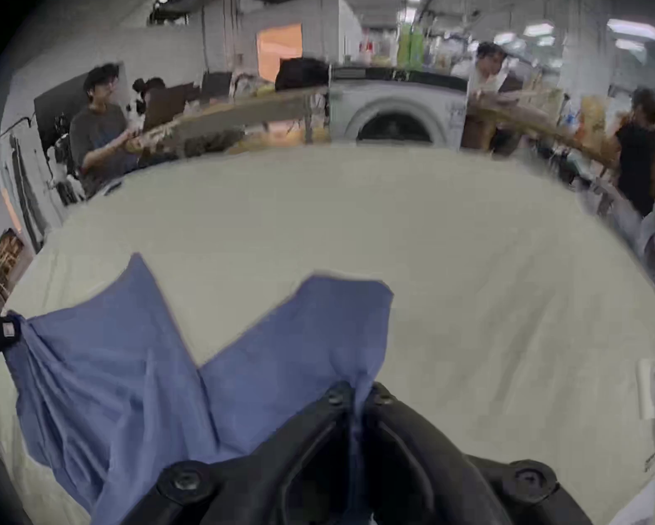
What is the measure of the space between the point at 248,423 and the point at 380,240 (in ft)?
0.847

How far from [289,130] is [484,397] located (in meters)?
1.642

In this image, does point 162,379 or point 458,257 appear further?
point 458,257

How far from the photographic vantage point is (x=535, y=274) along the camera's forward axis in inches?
9.54

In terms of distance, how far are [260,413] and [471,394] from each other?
16.4cm

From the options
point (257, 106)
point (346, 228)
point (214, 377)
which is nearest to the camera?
point (214, 377)

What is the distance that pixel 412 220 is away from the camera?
1.140 ft

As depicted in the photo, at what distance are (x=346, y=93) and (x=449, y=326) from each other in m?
0.995

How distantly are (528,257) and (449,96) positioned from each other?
0.847 metres

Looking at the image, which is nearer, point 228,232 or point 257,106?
point 228,232

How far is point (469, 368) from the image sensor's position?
0.543 feet

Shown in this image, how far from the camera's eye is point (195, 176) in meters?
0.631

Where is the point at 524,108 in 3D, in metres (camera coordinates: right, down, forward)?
(0.843, -0.726, 0.659)

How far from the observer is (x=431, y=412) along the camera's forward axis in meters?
0.143

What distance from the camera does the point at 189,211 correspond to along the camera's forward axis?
1.411 ft

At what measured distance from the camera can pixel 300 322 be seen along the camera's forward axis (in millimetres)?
176

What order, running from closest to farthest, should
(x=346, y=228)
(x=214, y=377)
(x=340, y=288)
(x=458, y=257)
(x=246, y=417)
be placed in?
(x=246, y=417)
(x=214, y=377)
(x=340, y=288)
(x=458, y=257)
(x=346, y=228)

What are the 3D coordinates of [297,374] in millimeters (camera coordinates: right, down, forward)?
(-22, 76, 150)

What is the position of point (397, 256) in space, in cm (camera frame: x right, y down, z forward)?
(8.6, -0.9, 28.2)

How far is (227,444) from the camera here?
120mm

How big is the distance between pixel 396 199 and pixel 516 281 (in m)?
0.246

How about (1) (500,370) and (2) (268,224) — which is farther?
(2) (268,224)

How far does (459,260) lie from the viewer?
27.1 centimetres
